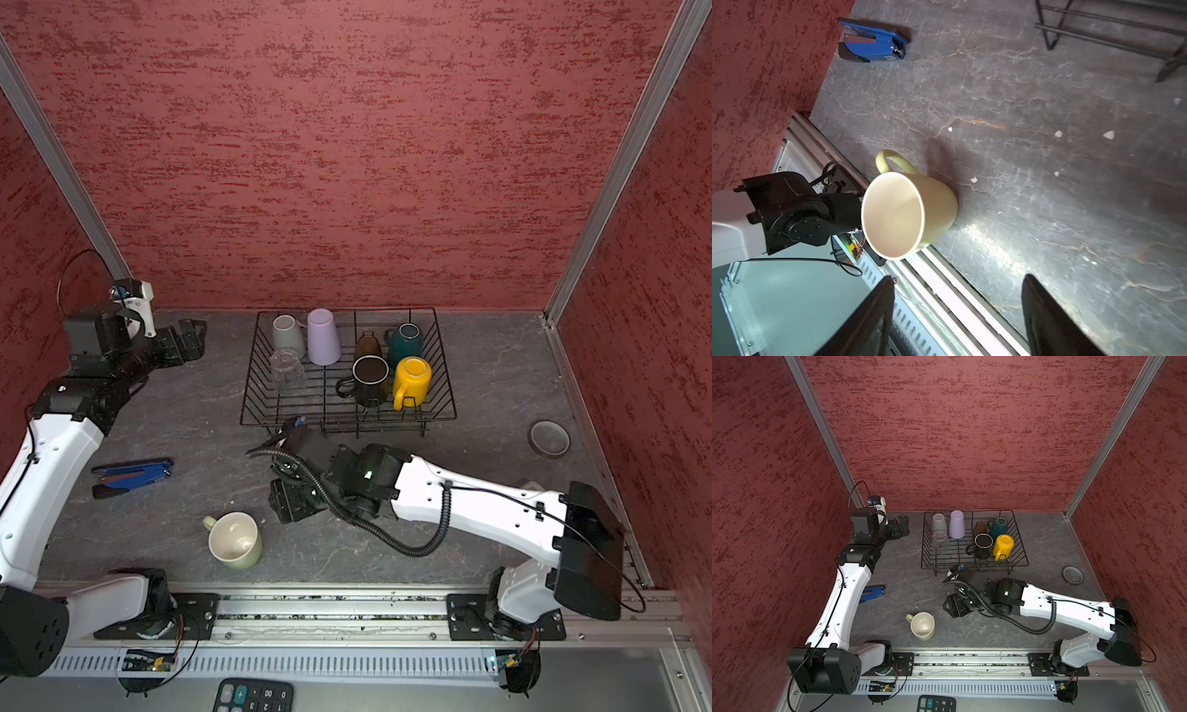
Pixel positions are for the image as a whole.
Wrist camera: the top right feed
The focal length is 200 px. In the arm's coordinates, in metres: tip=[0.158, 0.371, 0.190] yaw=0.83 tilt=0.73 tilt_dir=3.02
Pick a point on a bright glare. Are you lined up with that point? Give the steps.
Bright glare: at (985, 243)
Spot straight below the gripper: (1017, 230)
Offset right in the image ≈ -0.043 m
Offset up in the image ≈ -0.019 m
Image right, in the arm's axes = (cos(yaw), sin(yaw)) = (cos(0.83), sin(0.83)) = (0.675, 0.738)
Image up, in the arm's axes = (-sin(yaw), cos(yaw)) = (-0.738, 0.675)
Move = offset right × image right + offset up × image up = -0.043 × (0.675, 0.738) + (-0.019) × (-0.738, 0.675) = (-0.015, -0.045) m
New position = tip + move = (0.158, 0.371) + (-0.015, -0.045) = (0.143, 0.326) m
Length of the move = √((-0.015)² + (-0.045)²) = 0.047 m
Lined up (within 0.02 m)? 0.047 ≥ 0.02, so no
